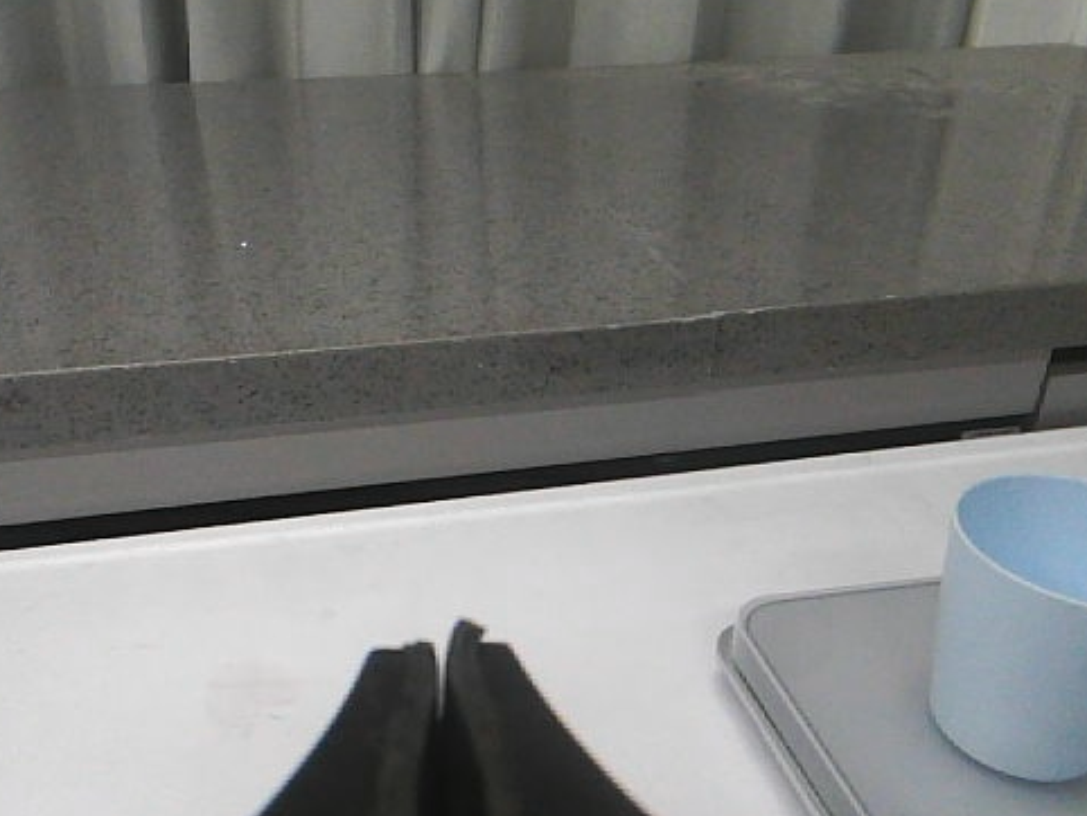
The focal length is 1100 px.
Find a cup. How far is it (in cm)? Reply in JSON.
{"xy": [1045, 668], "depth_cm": 34.3}
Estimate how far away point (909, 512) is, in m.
0.58
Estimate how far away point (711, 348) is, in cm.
57.0
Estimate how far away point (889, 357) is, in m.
0.60
